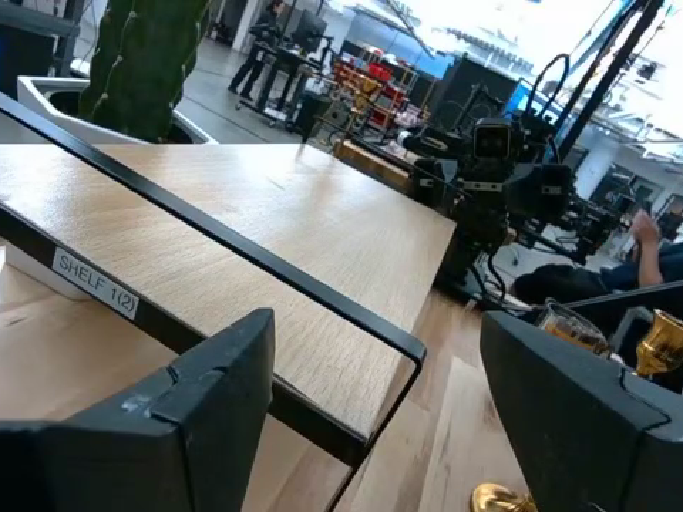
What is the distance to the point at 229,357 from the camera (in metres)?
0.077

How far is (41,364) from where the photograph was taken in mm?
293

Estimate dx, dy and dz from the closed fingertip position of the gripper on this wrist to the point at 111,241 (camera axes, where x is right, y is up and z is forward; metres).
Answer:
(-0.099, 0.026, 0.068)

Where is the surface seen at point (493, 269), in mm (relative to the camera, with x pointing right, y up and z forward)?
(263, -24, 797)

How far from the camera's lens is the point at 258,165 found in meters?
0.360

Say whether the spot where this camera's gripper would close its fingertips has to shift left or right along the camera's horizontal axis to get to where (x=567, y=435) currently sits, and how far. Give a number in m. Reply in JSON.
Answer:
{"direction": "right", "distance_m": 0.026}

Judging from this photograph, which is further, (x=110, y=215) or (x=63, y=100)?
(x=63, y=100)

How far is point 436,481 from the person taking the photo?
13.87 inches

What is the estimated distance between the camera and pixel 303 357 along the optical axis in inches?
6.36

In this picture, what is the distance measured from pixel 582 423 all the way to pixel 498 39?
3.286 meters

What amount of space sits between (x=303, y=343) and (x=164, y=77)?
25.4cm

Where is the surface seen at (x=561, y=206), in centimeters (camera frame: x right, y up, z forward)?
(26.2, 5.8, 54.6)

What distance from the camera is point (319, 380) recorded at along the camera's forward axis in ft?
0.504

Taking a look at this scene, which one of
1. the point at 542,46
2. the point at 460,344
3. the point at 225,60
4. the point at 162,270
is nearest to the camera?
the point at 162,270

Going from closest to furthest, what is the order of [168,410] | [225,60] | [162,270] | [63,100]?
[168,410] < [162,270] < [63,100] < [225,60]

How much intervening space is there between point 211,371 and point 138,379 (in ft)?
0.926

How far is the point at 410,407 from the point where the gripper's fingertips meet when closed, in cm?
34.2

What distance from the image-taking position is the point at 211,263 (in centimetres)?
19.5

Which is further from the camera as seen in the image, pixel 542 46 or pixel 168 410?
pixel 542 46

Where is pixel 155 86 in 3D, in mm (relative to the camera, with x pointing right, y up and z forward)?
(-134, 122, 332)

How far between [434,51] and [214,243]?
3.078 metres

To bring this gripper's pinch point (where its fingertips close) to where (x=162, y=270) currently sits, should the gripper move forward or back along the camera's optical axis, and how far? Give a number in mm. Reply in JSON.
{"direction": "forward", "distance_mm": 66}

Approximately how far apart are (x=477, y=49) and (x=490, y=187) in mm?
2758

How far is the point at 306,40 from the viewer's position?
121.41 inches

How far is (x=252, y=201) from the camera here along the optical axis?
0.934 feet

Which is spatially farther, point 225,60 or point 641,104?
point 225,60

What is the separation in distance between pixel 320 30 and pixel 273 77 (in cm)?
43.6
